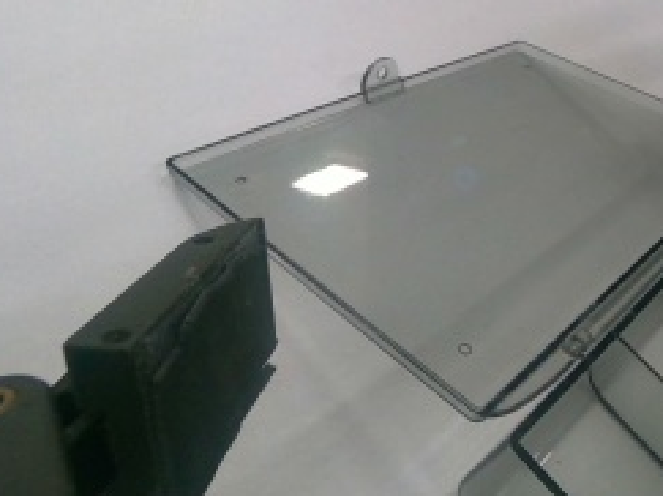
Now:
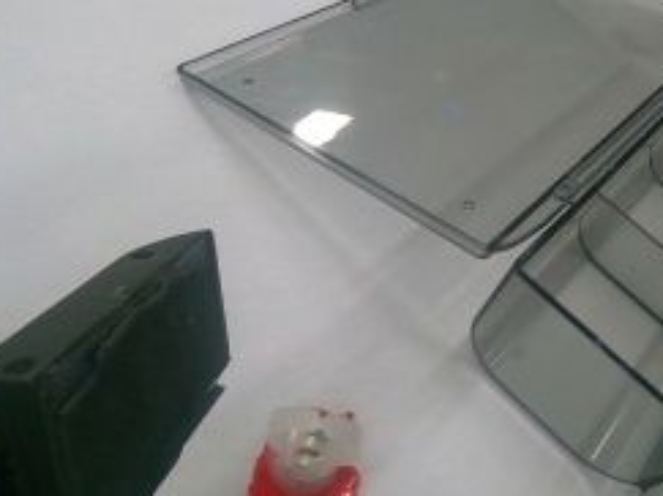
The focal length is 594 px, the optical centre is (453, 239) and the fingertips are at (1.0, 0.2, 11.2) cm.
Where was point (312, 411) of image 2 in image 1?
out of view
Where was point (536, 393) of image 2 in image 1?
out of view
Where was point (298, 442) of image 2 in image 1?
out of view
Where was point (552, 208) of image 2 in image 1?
[559, 364]
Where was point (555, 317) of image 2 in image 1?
out of view
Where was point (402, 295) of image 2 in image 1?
[385, 437]
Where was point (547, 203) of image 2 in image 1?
[553, 356]
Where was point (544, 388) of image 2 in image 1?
out of view
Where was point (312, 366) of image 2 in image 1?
out of view
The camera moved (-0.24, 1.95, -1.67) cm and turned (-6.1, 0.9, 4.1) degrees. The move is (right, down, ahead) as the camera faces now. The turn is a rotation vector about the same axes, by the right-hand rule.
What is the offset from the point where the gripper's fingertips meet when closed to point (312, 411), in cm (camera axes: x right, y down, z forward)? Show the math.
In image 1: out of view, so can't triangulate
Estimated depth ≈ 14.4 cm
Right of the camera = (x - centre x) * depth / focal length = (312 - 453) * 14.4 / 594 = -3.4 cm
Down from the camera = (y - centre y) * depth / focal length = (411 - 239) * 14.4 / 594 = 4.2 cm
From the fingertips = (right, down, depth) - fingertips = (-3.4, 4.2, 14.4) - (1.0, 0.2, 11.2) = (-4.4, 4.0, 3.2) cm
If I closed now, would that point be between the fingertips? no
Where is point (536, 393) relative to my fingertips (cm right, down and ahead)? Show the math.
In image 1: out of view, so can't triangulate
Estimated depth ≈ 16.1 cm
Right of the camera = (x - centre x) * depth / focal length = (536 - 453) * 16.1 / 594 = 2.2 cm
Down from the camera = (y - centre y) * depth / focal length = (393 - 239) * 16.1 / 594 = 4.2 cm
From the fingertips = (right, down, depth) - fingertips = (2.2, 4.2, 16.1) - (1.0, 0.2, 11.2) = (1.2, 4.0, 4.9) cm
If I closed now, would that point be between the fingertips? no
